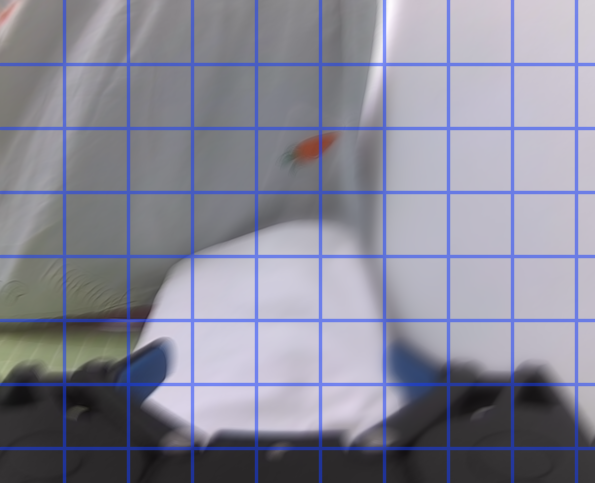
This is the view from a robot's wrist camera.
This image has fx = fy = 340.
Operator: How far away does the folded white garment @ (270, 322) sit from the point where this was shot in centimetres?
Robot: 34.4 centimeters.
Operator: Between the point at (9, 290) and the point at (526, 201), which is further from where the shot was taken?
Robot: The point at (9, 290).
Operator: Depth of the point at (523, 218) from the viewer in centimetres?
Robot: 20.5 centimeters.
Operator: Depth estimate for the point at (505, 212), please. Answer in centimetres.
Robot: 22.4 centimeters.
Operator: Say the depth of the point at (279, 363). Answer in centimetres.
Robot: 29.8 centimeters.
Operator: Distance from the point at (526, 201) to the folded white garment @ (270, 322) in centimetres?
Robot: 26.7 centimeters.
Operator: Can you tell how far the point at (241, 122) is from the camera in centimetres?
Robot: 36.8 centimeters.
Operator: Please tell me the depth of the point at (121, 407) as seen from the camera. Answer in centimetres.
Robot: 6.2 centimeters.
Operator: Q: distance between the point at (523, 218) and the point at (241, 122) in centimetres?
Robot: 30.6 centimeters.
